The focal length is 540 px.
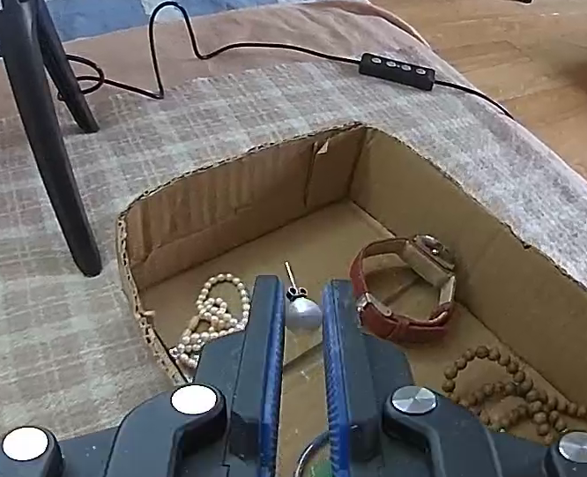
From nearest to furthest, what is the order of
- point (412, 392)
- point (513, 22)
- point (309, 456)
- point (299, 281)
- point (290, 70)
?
point (412, 392) < point (309, 456) < point (299, 281) < point (290, 70) < point (513, 22)

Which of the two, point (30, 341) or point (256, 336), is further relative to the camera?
point (30, 341)

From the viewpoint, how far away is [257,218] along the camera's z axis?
0.31 metres

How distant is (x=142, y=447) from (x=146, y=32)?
1.573ft

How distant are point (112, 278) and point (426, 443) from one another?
0.25 meters

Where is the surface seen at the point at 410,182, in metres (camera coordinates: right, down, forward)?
(0.068, -0.032, 0.310)

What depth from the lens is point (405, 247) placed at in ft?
0.98

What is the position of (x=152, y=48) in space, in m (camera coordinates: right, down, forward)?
(-0.129, -0.171, 0.461)

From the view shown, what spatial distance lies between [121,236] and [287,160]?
10.7 centimetres

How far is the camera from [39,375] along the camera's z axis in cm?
24.8

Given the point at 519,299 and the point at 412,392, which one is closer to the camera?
the point at 412,392

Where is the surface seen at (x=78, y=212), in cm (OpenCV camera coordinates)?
(-12.1, -1.2, 29.1)

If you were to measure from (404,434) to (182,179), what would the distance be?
204 mm

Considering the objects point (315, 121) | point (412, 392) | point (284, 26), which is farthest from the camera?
point (284, 26)

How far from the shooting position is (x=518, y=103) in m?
1.11

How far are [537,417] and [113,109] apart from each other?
358mm

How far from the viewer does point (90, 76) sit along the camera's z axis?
0.42 meters

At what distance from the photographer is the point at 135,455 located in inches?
2.77

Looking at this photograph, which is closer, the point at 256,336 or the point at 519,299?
the point at 256,336

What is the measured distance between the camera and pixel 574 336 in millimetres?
255

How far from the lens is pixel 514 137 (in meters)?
0.43

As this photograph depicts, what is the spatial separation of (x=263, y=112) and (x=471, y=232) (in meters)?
0.20

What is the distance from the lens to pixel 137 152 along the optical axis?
0.37m
